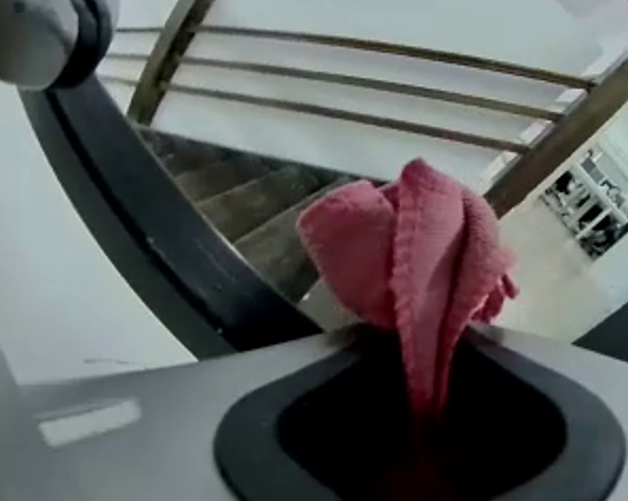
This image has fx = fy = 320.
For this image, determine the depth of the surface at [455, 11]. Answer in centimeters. 92.5 centimeters.
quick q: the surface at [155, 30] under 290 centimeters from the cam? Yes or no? Yes.
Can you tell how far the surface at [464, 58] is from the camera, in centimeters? 96.2 centimeters.
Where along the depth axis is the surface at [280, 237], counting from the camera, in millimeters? 900 millimeters.
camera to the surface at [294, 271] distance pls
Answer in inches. 33.9 inches.
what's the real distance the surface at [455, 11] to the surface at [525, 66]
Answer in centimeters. 36.8 centimeters.
